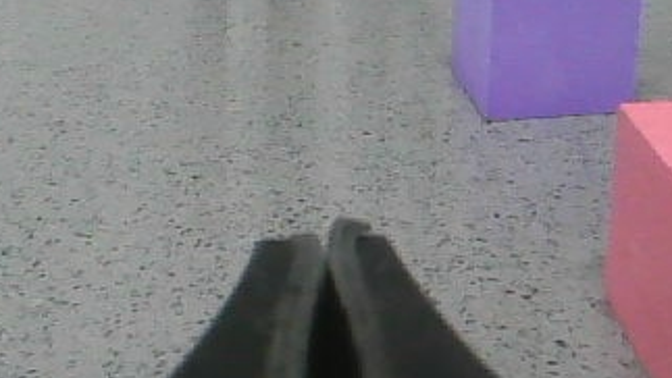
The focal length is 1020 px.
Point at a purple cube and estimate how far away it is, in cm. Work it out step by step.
Location: (548, 11)
Opposite edges: (454, 29), (637, 29)
Apparent span = 637 - 454 = 183 px
Actual span ~ 7.8 cm
Distance from the camera = focal length * actual span / apparent span = 1020 * 7.8 / 183 = 43.5 cm
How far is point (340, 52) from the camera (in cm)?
49.5
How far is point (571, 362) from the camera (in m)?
0.263
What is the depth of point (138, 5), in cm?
57.7
